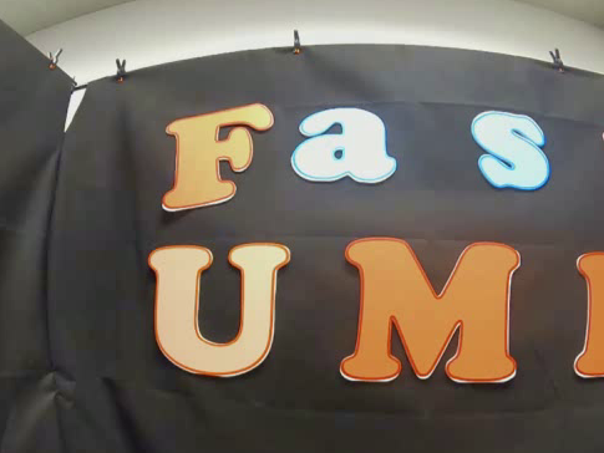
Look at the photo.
Input: which is nearer, the spot at <21, 158> or the spot at <559, 245>
Output: the spot at <559, 245>
Input: which is nearer, the spot at <23, 130> or the spot at <445, 266>
Output: the spot at <445, 266>
Input: which is nearer, the spot at <211, 108> or the spot at <182, 286>
Output: the spot at <182, 286>
